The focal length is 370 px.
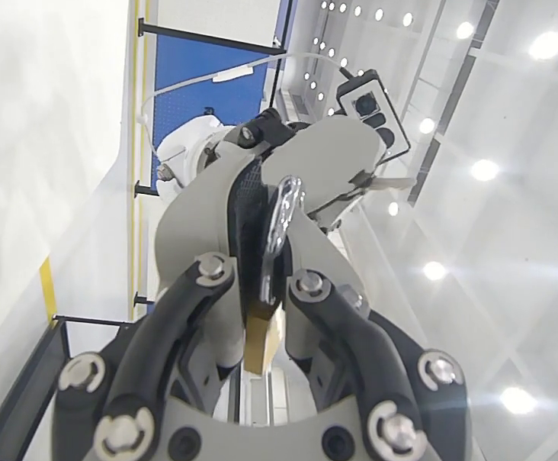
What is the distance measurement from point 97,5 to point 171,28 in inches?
107.94

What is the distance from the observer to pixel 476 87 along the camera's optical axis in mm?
7889

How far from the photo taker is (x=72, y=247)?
231.7 cm

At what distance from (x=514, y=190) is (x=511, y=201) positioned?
22.7 centimetres

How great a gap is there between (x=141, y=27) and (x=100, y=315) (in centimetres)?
245.7

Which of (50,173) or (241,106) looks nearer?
(50,173)

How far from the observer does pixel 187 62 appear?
2874 mm

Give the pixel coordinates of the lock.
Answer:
(259, 336)

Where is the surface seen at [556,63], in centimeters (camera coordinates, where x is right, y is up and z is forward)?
(503.5, 298.8, 619.9)

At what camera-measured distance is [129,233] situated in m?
3.85

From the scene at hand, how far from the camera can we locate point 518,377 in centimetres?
686.0

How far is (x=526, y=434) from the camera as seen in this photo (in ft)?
21.97

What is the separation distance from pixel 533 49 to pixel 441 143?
265.0cm

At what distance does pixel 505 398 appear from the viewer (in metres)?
7.09

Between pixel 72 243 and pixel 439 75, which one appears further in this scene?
pixel 439 75

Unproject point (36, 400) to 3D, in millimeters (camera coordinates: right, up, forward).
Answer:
(-1308, -920, 1981)

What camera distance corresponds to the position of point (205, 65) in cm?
288.4

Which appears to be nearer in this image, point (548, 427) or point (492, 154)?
point (548, 427)
